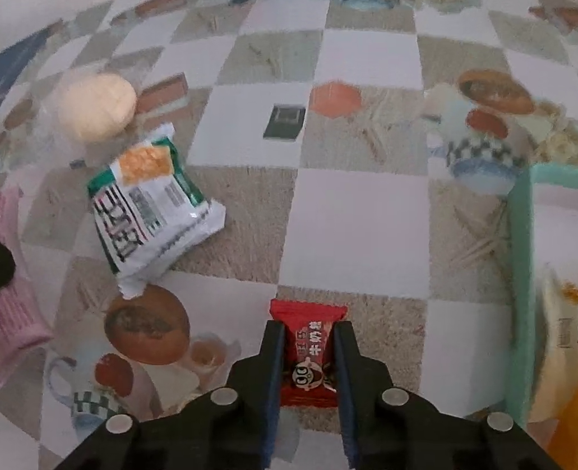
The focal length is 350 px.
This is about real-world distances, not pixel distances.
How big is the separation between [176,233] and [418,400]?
116 mm

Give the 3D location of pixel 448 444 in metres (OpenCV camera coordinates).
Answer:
(0.032, 0.043, 0.055)

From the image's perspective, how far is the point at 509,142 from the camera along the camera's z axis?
155 mm

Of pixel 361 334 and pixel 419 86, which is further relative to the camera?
pixel 419 86

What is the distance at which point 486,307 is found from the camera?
5.06 inches

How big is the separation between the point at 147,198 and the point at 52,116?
10.8 centimetres

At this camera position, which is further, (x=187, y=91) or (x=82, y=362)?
(x=187, y=91)

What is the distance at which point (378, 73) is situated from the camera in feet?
0.613

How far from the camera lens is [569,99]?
0.523 feet

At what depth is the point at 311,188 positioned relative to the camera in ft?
0.539

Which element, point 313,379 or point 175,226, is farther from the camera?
point 175,226

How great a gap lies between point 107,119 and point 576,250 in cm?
27.0

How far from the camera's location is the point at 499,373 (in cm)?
11.7

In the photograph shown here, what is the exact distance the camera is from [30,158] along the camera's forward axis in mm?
223

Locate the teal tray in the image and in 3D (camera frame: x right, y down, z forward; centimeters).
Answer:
(520, 294), at (9.1, 2.3, 11.3)

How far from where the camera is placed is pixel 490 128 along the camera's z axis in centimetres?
16.0

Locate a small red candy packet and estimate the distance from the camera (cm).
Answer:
(308, 353), 11.0 cm

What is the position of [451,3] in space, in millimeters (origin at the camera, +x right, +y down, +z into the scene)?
(129, -189, 210)

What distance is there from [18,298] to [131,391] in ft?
0.225
